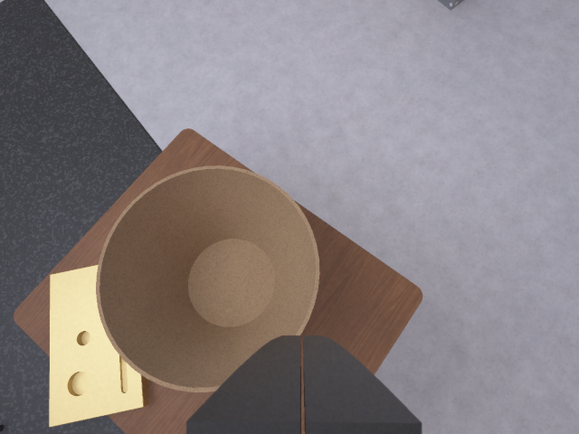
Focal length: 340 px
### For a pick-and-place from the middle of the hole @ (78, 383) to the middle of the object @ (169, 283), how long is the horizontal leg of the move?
174 mm

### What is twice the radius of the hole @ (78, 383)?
22 mm

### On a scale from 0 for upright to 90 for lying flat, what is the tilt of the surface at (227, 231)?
27 degrees

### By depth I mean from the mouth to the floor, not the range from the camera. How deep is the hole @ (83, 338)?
8 mm

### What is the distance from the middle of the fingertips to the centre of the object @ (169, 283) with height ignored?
92 mm

